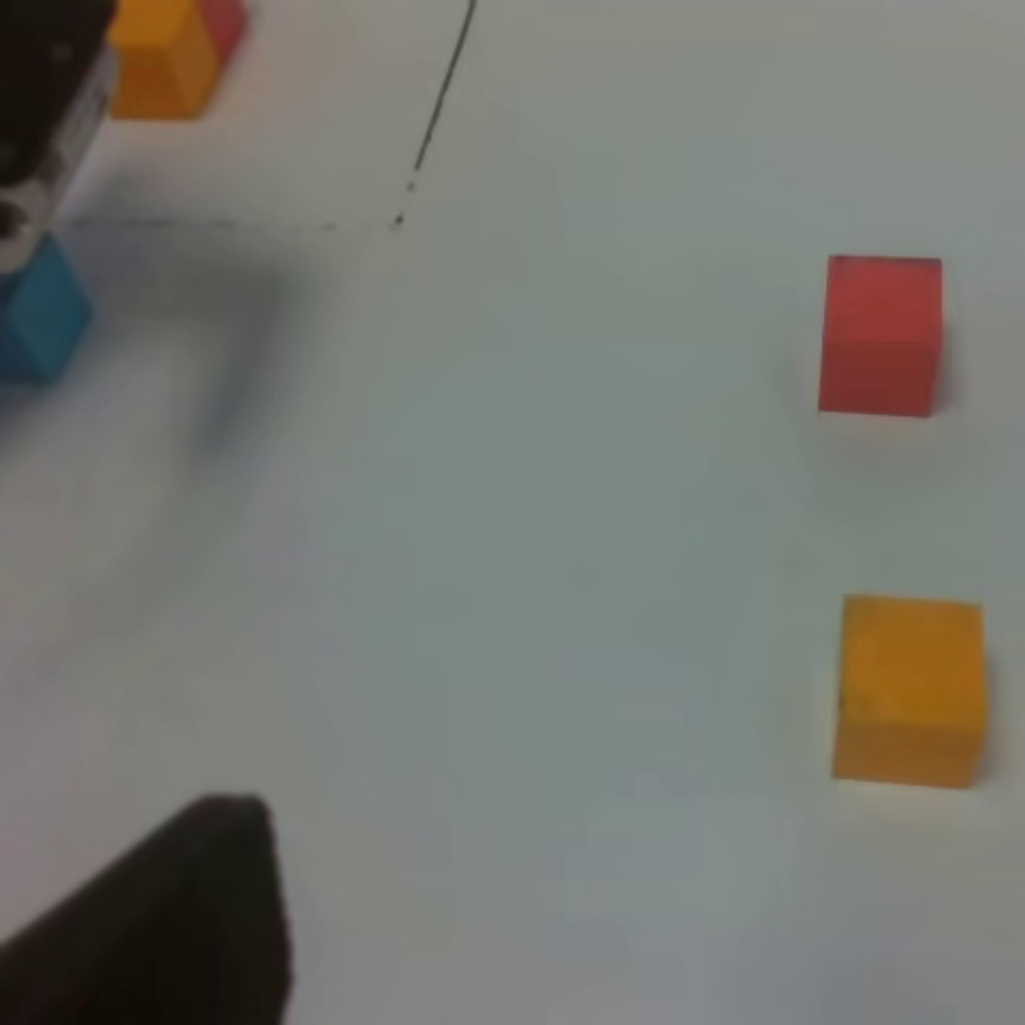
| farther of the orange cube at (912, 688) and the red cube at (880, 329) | the red cube |
